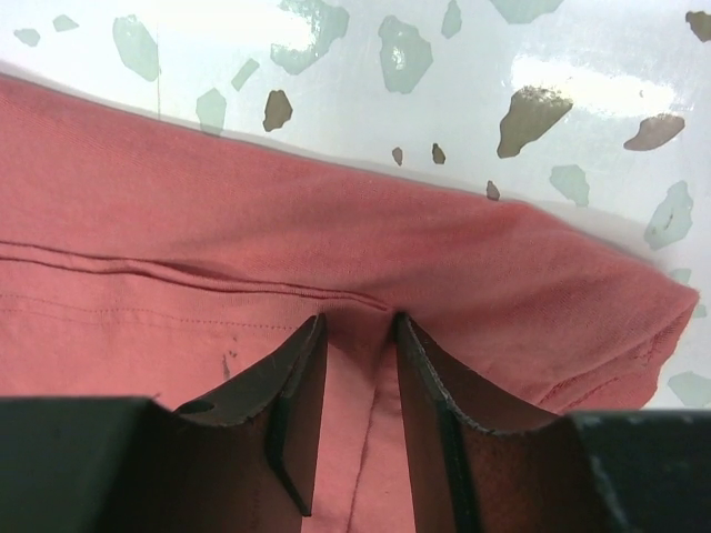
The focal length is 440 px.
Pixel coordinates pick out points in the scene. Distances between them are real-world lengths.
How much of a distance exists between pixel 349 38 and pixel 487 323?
9.7 cm

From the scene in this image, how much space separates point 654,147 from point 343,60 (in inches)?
3.49

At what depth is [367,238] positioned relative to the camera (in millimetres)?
141

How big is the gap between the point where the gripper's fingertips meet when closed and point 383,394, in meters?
0.036

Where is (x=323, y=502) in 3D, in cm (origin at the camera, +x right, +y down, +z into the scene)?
(-1.8, 10.1, 19.1)

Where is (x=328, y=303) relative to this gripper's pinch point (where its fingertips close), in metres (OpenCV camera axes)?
(-0.011, -0.007, 0.003)

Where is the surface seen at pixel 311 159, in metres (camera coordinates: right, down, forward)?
(-0.016, -0.035, 0.135)

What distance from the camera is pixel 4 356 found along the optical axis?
19.3 centimetres

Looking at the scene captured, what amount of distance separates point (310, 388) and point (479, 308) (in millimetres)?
68

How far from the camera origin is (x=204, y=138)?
137 mm

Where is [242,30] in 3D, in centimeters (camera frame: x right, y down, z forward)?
(-3.5, -6.9, 12.3)

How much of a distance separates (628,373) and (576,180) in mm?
69

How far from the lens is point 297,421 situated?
0.084m

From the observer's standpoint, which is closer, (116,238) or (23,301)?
(116,238)

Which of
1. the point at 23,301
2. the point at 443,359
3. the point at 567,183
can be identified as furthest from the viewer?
the point at 23,301

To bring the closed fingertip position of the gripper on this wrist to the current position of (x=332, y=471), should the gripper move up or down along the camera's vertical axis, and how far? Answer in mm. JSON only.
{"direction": "down", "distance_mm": 67}

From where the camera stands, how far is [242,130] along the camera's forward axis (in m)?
0.135

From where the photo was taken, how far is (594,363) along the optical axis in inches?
5.64

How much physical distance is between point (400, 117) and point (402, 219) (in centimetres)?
3.0

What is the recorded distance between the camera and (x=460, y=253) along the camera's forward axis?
0.139 metres

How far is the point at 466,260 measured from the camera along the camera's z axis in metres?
0.139

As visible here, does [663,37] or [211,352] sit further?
[211,352]

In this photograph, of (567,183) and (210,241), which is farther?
(210,241)

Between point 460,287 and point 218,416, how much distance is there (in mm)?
95

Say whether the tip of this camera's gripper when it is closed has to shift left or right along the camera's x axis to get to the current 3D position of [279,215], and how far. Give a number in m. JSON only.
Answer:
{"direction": "left", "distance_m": 0.026}

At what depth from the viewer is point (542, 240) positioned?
131 mm

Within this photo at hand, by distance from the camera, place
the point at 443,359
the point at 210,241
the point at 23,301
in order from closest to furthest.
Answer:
the point at 443,359
the point at 210,241
the point at 23,301
